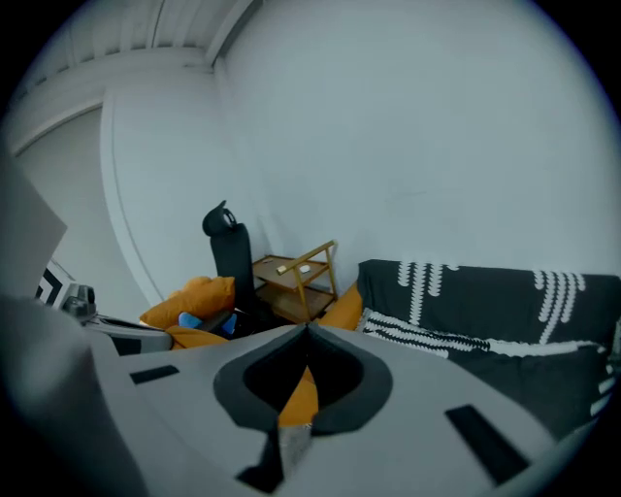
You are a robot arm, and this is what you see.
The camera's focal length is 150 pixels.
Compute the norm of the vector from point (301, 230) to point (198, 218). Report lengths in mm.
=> ~716 millimeters.
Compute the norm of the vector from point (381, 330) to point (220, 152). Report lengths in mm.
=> ~1544 millimeters.
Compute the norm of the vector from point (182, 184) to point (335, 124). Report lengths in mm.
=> ~999 millimeters.
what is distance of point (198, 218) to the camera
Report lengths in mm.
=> ~848 millimeters.
